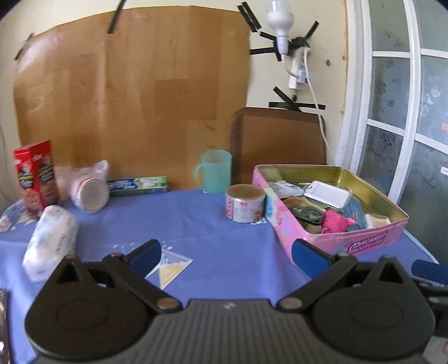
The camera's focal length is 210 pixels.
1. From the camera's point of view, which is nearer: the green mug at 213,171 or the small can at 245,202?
small can
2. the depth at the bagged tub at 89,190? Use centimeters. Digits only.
39.4
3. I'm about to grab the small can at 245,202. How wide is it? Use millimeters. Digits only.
76
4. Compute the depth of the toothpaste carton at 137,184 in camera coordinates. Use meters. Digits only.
0.503
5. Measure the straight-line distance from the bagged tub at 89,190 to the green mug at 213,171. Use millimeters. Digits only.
305
